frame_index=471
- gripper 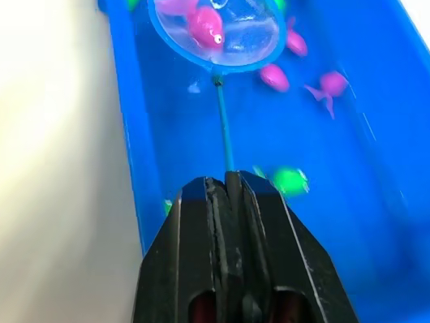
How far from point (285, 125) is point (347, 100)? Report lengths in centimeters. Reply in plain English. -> Somewhere around 6.0 cm.
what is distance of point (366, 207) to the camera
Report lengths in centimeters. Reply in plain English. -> I'd say 21.6 cm.
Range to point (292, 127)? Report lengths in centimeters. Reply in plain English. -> It's 22.4 cm away.
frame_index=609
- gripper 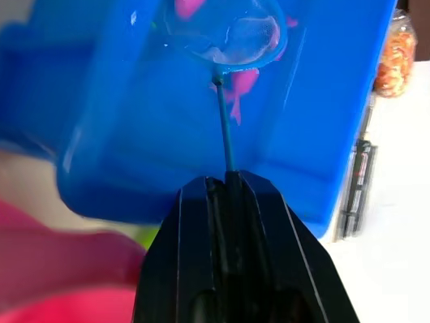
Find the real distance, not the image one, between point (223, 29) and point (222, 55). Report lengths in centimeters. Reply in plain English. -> Estimated: 1.3 cm.
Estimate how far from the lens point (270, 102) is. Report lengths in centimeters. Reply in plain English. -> It's 22.4 cm away.
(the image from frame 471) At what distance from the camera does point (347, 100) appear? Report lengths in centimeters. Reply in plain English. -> Looks like 24.3 cm.
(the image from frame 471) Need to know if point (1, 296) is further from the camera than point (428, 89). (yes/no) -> no
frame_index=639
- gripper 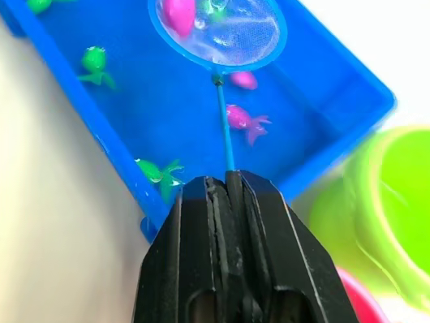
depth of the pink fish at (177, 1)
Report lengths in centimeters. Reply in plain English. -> The pink fish at (177, 1) sits about 17.6 cm away.
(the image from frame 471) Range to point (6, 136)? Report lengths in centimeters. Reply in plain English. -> Depth: 17.6 cm.
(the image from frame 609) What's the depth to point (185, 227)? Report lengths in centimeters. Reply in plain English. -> That's 6.6 cm.
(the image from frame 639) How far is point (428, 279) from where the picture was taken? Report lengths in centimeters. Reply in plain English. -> About 16.4 cm from the camera.
